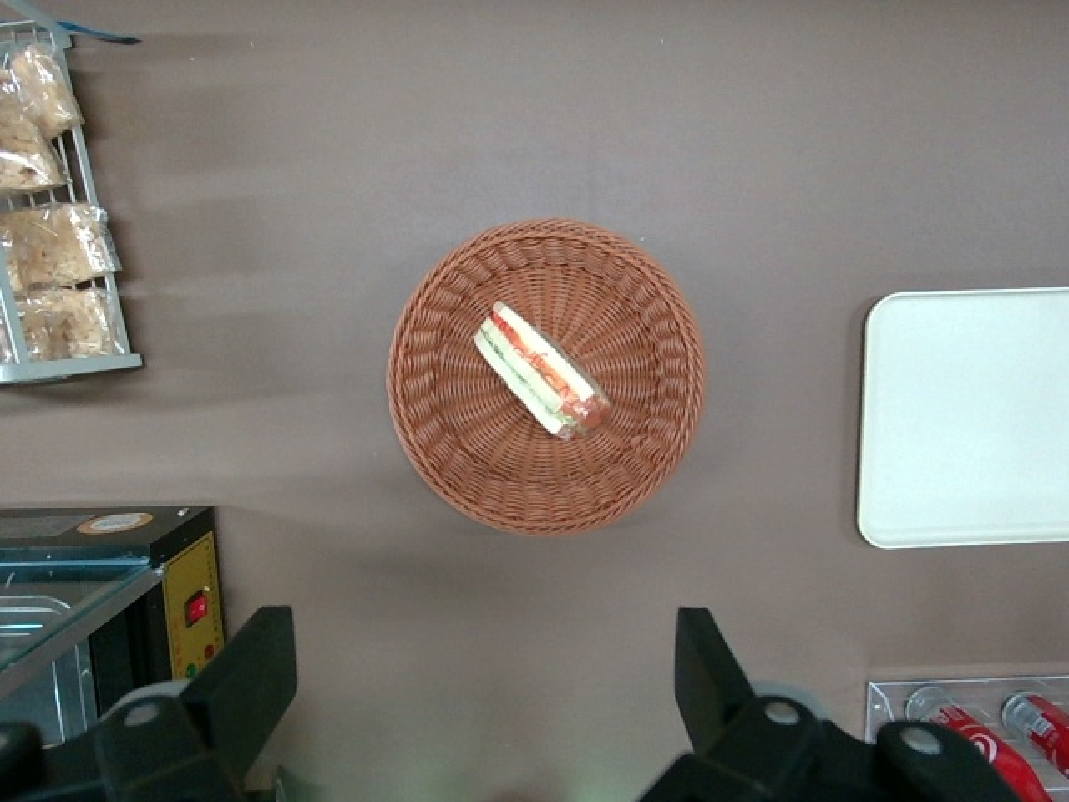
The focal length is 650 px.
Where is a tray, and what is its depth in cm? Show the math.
Location: (962, 466)
Endpoints: (962, 291), (962, 543)
Size in the image = 543 − 291 = 252 px
True size ≈ 25.3 cm
Distance = focal length × true size / size in the image = 650 × 25.3 / 252 = 65.3 cm
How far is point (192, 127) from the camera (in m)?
0.581
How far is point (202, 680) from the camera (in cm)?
11.1
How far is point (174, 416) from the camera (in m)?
0.624
